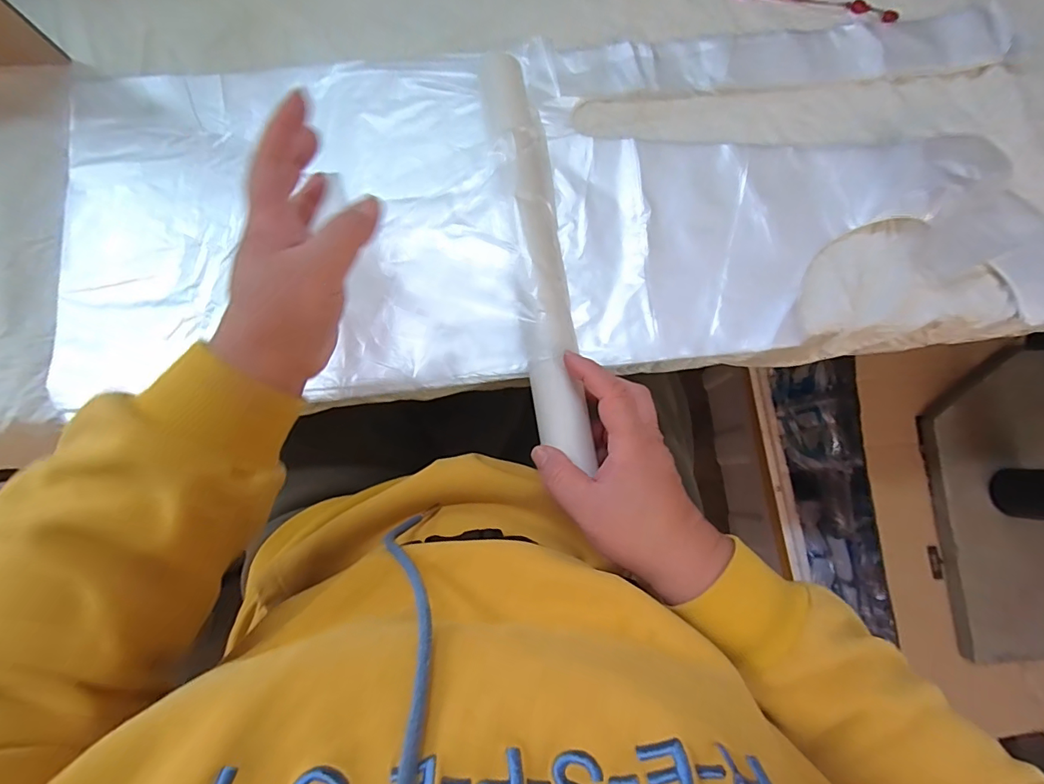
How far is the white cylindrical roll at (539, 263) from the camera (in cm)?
37.3
